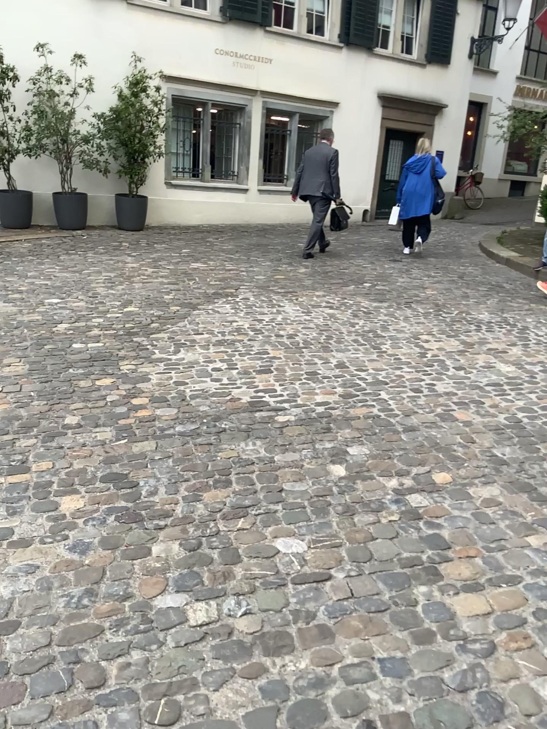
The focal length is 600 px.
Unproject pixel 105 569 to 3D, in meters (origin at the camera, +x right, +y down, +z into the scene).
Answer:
(-0.55, 0.70, 1.98)

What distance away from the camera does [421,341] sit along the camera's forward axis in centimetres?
457

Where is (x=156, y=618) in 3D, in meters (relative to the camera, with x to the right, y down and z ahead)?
(-0.34, 0.78, 1.79)

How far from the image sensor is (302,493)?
2.48 metres

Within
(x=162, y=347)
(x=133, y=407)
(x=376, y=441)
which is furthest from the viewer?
(x=162, y=347)

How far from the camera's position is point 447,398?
3492mm

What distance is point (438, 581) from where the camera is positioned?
1988 mm

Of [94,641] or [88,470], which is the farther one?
[88,470]

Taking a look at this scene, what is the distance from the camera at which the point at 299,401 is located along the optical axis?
11.2 ft

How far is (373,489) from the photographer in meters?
2.52

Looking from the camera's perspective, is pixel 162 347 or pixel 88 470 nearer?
pixel 88 470

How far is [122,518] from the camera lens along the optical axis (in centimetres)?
226

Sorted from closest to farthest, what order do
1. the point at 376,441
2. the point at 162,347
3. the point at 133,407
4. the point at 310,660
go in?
1. the point at 310,660
2. the point at 376,441
3. the point at 133,407
4. the point at 162,347

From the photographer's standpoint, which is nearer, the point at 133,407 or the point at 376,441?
the point at 376,441

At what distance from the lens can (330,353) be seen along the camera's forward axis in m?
4.25

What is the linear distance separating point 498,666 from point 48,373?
9.70 feet

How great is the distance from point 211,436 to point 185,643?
1.33 m

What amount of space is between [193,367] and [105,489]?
1514 millimetres

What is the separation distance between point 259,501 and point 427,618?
2.67 feet

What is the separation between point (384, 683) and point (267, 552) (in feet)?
2.08

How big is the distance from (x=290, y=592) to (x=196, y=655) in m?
0.38

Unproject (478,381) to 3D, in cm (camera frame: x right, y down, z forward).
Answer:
(129, 16, 377)

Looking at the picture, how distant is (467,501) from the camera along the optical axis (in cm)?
244
